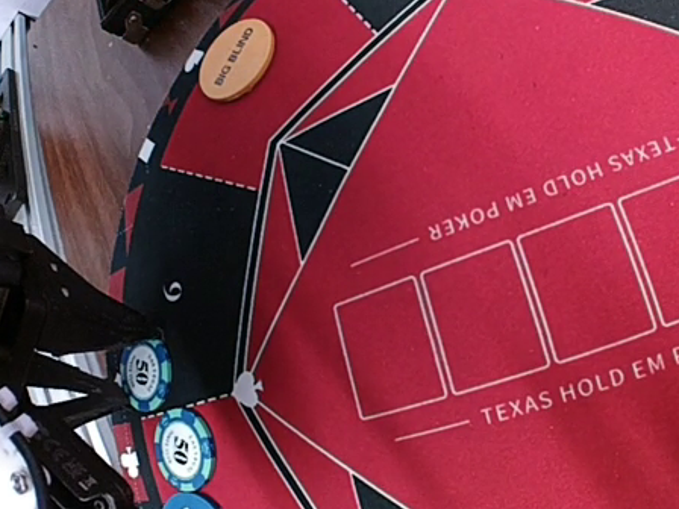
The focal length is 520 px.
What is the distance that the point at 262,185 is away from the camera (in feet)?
0.76

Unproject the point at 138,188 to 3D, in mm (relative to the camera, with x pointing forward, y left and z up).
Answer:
(279, 115, 38)

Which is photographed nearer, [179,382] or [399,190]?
[399,190]

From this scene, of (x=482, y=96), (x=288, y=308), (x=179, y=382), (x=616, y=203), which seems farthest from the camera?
(x=179, y=382)

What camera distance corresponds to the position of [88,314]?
0.21 metres

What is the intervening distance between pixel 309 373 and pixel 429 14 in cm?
15.9

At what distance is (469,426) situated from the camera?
16.4 cm

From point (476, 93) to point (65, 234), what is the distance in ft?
0.91

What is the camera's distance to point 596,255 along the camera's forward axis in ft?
0.51

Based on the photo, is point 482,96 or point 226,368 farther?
point 226,368

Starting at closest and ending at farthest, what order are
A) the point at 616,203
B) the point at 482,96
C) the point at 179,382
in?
the point at 616,203 → the point at 482,96 → the point at 179,382

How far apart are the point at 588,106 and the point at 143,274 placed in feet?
0.74

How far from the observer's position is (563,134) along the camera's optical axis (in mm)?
167

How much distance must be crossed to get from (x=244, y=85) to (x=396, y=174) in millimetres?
100

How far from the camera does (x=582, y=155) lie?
0.16m

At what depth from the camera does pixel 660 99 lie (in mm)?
151

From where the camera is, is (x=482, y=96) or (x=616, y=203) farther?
(x=482, y=96)

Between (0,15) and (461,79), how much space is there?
0.60 meters

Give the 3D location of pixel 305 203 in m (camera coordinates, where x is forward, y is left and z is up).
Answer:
(0.216, 0.014, 0.021)

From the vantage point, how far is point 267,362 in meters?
0.21

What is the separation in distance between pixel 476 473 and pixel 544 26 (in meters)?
0.17

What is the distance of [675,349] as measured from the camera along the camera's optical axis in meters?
0.14

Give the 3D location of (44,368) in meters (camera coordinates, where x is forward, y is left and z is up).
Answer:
(0.209, 0.137, -0.051)
